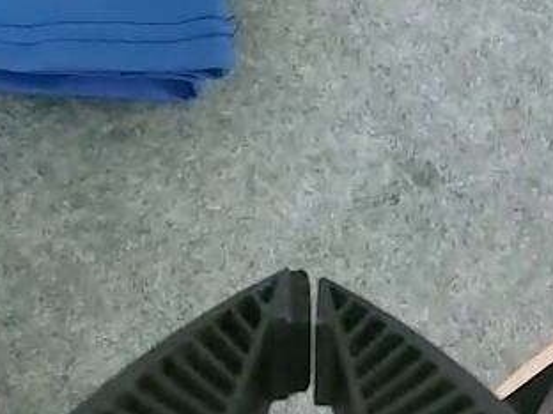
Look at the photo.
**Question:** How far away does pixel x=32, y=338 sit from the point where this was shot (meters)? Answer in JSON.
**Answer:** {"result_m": 0.289}

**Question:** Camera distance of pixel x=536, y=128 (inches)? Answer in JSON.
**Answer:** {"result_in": 14.8}

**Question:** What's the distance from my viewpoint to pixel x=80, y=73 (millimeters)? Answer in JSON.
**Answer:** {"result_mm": 281}

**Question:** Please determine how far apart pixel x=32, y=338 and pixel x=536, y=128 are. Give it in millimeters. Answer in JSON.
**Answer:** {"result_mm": 239}

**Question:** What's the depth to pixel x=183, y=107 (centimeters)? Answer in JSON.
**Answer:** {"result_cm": 31.6}

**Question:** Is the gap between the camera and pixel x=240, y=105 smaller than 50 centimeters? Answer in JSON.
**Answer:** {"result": true}

